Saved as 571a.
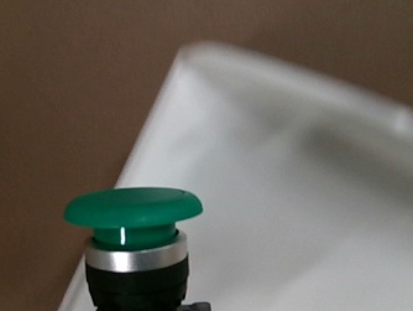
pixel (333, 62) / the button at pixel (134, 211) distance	20.5cm
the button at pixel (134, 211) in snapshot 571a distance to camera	12.6cm
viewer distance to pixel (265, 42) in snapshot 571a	28.8cm
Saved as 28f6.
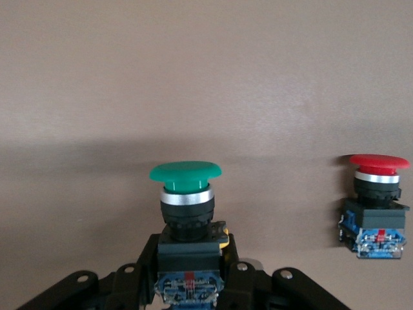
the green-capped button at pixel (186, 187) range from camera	12.6cm
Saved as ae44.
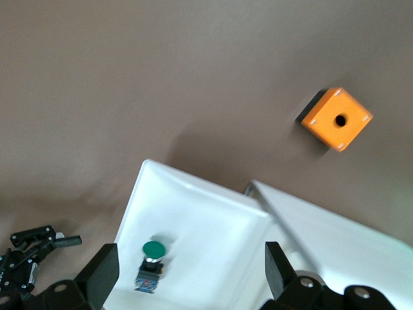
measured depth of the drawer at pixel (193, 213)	42.3cm
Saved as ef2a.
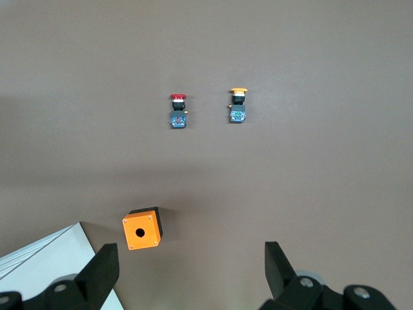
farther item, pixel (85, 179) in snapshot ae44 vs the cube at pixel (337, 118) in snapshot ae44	pixel (85, 179) in snapshot ae44
